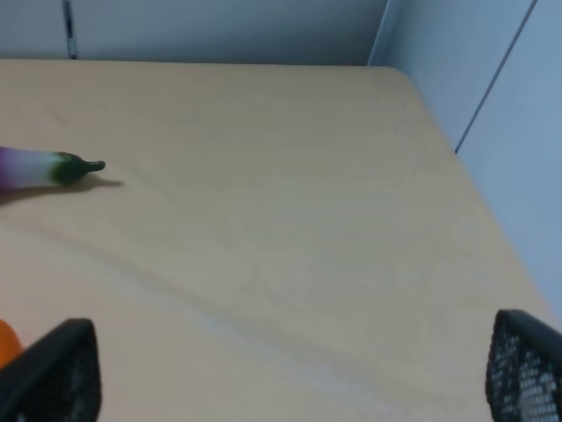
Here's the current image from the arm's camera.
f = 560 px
- What's the range from the camera to pixel (x=504, y=150)? Roughly is fine.
- 54 cm
- What's the range from the camera to pixel (x=261, y=39)? Roughly is fine.
- 75 cm
- What's the range from the camera to pixel (x=418, y=25)? Roughly is fine.
- 71 cm
- What's the range from the camera to pixel (x=231, y=393)? Roughly is fine.
- 40 cm
- What's the range from the camera to pixel (x=343, y=215)? Roughly is fine.
- 53 cm
- What's the range from the camera to pixel (x=308, y=5)? Roughly is fine.
- 73 cm
